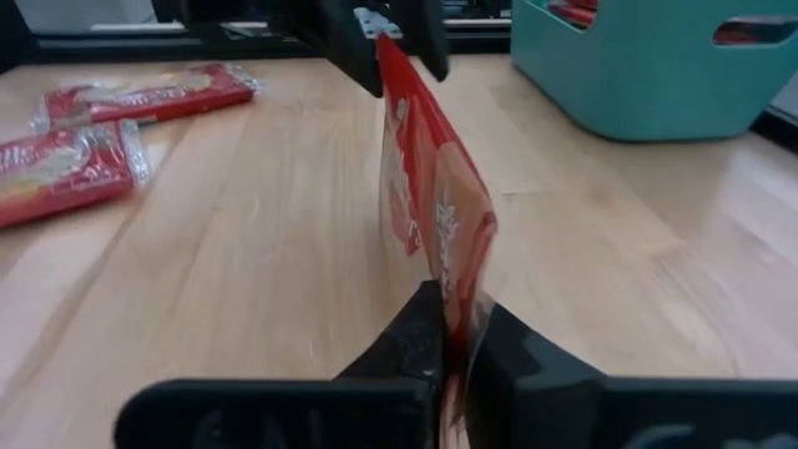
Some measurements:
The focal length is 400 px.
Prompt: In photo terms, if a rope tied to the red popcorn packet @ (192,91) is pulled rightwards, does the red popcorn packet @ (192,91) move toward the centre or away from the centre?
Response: Toward the centre.

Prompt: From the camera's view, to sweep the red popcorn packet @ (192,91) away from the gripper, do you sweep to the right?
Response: No.

